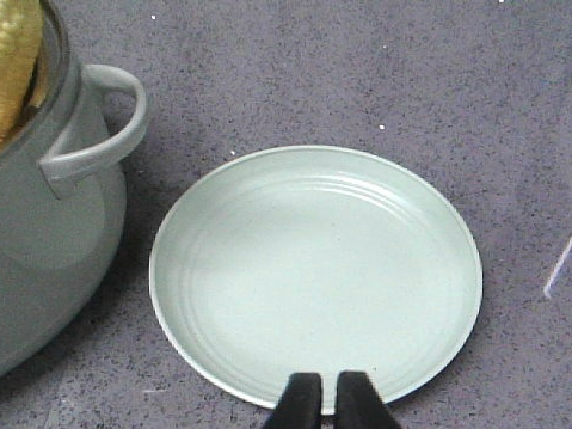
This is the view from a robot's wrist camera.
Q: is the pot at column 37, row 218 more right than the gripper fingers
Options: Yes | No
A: No
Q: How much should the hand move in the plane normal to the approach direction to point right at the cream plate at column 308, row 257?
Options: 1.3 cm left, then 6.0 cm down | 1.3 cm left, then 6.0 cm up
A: 1.3 cm left, then 6.0 cm down
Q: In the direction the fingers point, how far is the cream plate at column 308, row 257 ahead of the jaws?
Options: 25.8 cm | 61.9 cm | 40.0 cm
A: 25.8 cm
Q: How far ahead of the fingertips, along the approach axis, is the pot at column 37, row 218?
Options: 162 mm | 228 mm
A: 162 mm
